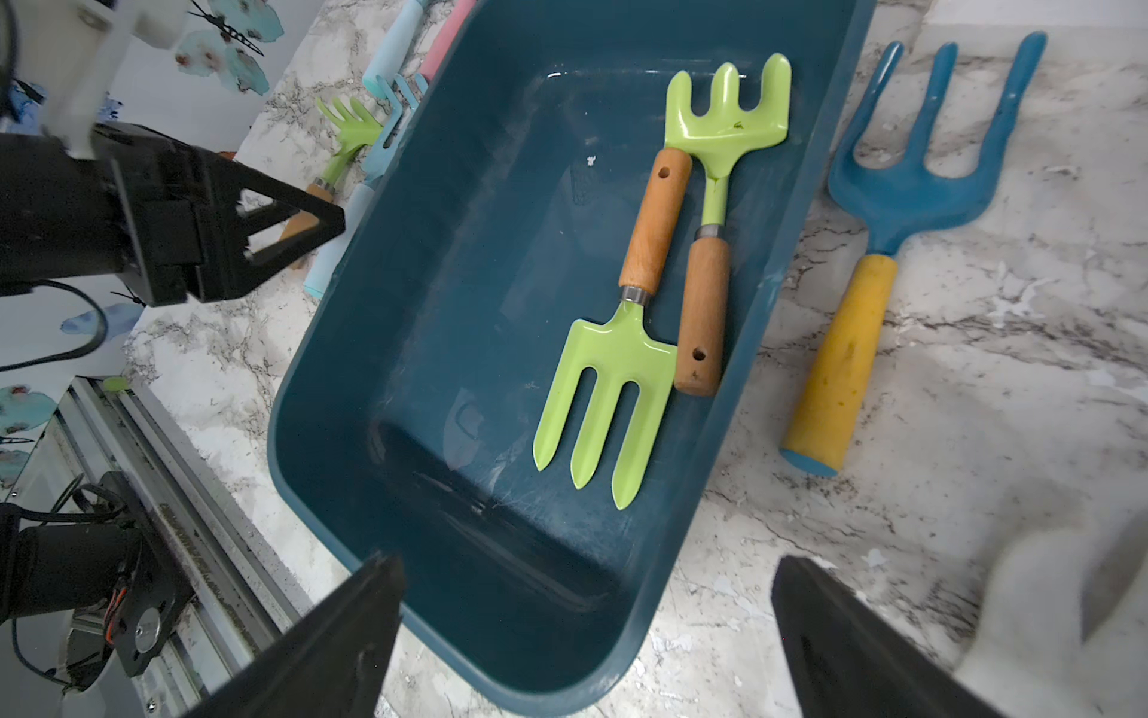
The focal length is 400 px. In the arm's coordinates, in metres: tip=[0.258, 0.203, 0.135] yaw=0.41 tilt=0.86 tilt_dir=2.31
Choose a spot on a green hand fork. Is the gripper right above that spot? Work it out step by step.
Green hand fork: at (727, 133)
Spot straight below the gripper: (666, 545)
Gap right in the picture ≈ 0.053 m
Gap up in the picture ≈ 0.203 m
Picture right, in the arm's axes = (cos(yaw), sin(yaw)) = (cos(0.41), sin(0.41)) = (0.917, 0.399)
Picture up, in the arm's axes = (-sin(yaw), cos(yaw)) = (-0.399, 0.917)
Move = gap right × picture right + gap up × picture up = 0.053 × (0.917, 0.399) + 0.203 × (-0.399, 0.917) = (-0.032, 0.207) m
Goal = tip + move = (0.258, 0.203) + (-0.032, 0.207) = (0.226, 0.410) m
Length of the move = √((-0.032)² + 0.207²) = 0.209 m
Lined up (within 0.02 m)? 0.209 ≥ 0.02, so no
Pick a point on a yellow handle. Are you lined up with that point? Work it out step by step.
Yellow handle: at (819, 435)
Spot straight below the gripper: (666, 545)
Gap right in the picture ≈ 0.073 m
Gap up in the picture ≈ 0.046 m
Picture right, in the arm's axes = (cos(yaw), sin(yaw)) = (cos(0.41), sin(0.41)) = (0.917, 0.399)
Picture up, in the arm's axes = (-sin(yaw), cos(yaw)) = (-0.399, 0.917)
Move = gap right × picture right + gap up × picture up = 0.073 × (0.917, 0.399) + 0.046 × (-0.399, 0.917) = (0.049, 0.071) m
Goal = tip + move = (0.258, 0.203) + (0.049, 0.071) = (0.307, 0.274) m
Length of the move = √(0.049² + 0.071²) = 0.086 m
Lined up (within 0.02 m)? 0.086 ≥ 0.02, so no
